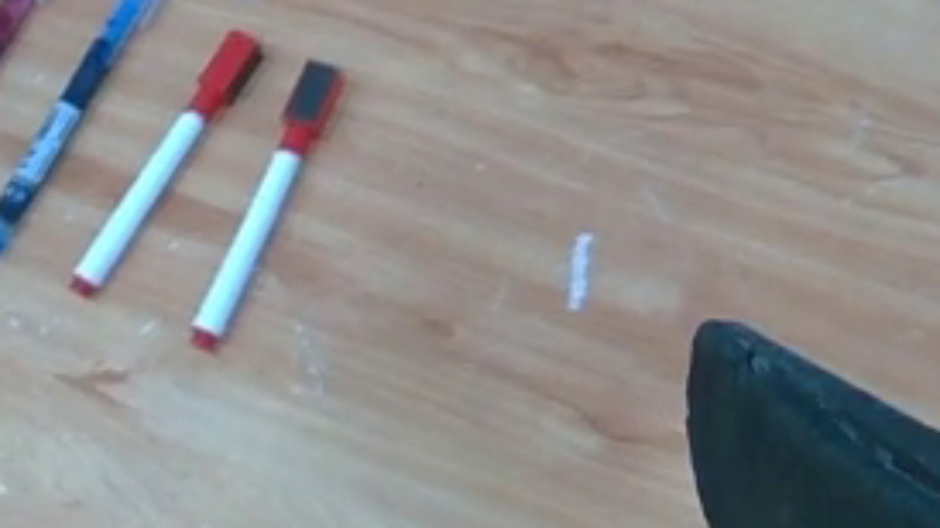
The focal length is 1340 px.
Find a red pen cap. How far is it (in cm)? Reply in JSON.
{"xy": [231, 63], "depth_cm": 46.0}
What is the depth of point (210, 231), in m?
0.449
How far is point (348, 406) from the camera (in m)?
0.418
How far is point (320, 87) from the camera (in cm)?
45.1
